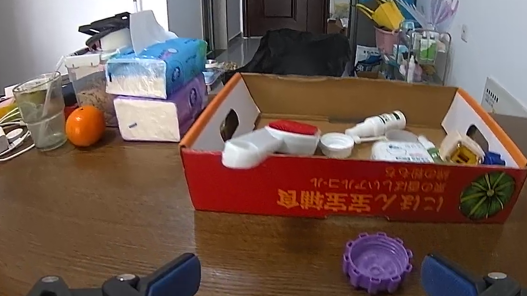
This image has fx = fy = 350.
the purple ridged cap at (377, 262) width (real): 2.1 inches.
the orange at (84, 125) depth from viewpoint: 16.3 inches.
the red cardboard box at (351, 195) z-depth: 12.1 inches.
